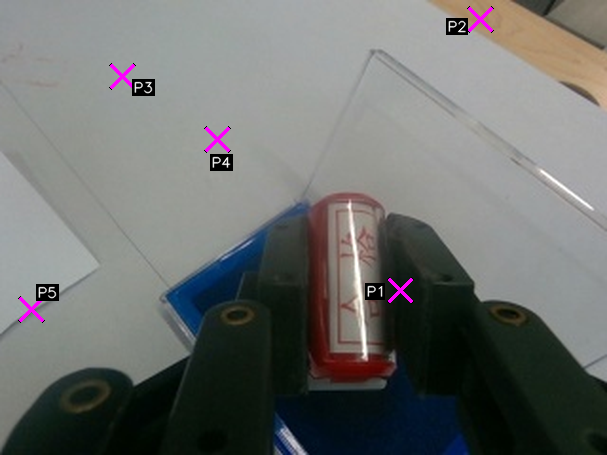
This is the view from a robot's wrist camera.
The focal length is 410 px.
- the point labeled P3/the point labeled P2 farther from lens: The point labeled P2
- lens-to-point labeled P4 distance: 25.3 cm
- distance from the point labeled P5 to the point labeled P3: 16.2 cm
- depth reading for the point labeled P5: 19.3 cm
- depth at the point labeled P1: 8.7 cm
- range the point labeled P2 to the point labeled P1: 36.4 cm
